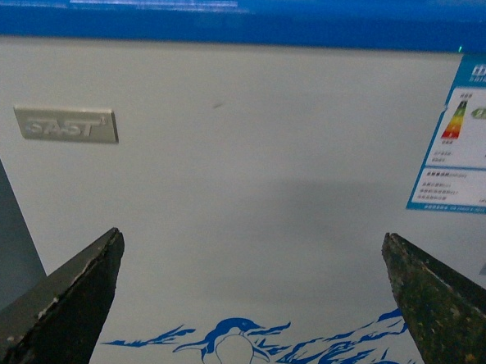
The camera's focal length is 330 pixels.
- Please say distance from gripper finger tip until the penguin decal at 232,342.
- 29.0 centimetres
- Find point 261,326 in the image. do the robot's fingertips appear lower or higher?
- higher
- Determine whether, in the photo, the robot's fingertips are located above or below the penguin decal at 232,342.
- above
